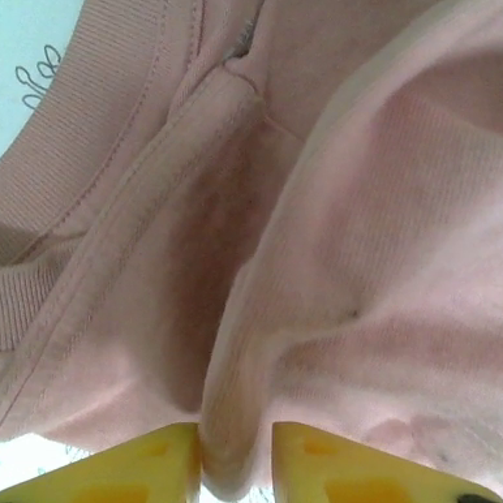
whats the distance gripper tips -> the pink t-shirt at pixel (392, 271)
4.6 centimetres
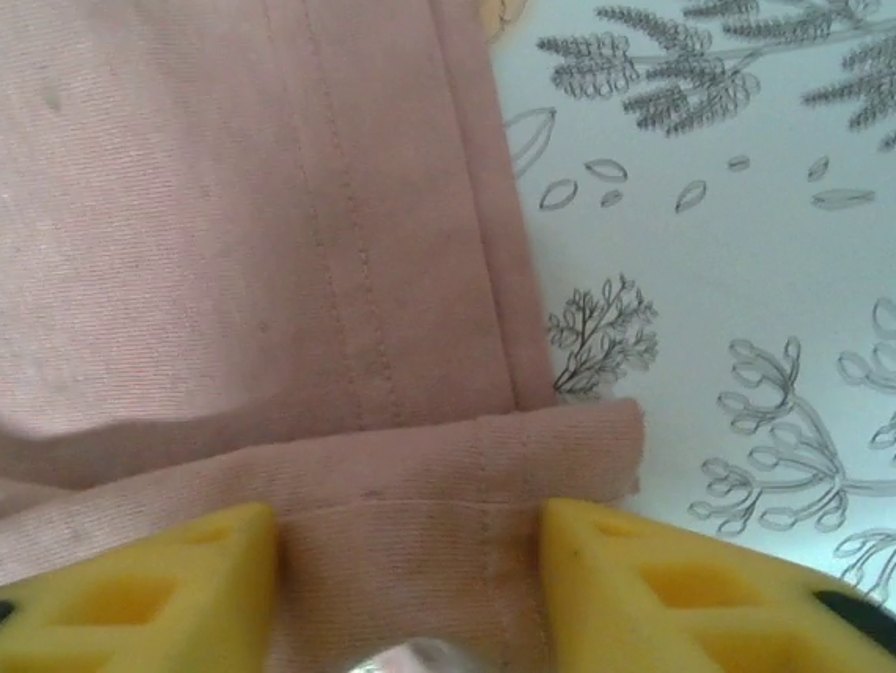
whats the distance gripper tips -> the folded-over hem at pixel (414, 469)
0.9 centimetres
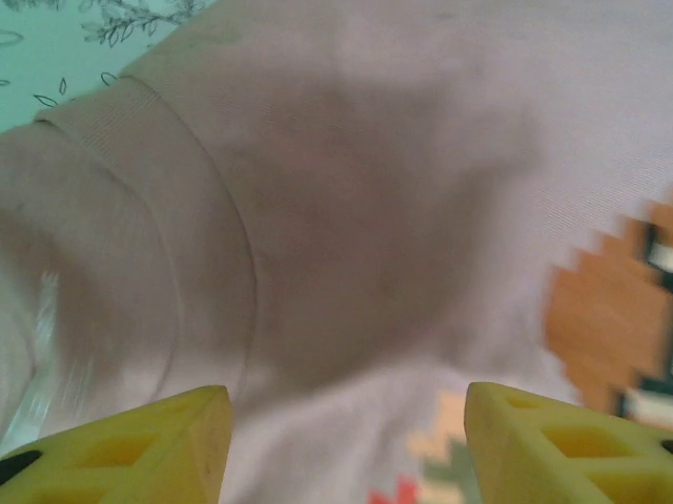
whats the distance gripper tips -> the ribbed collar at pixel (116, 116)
11.1 centimetres
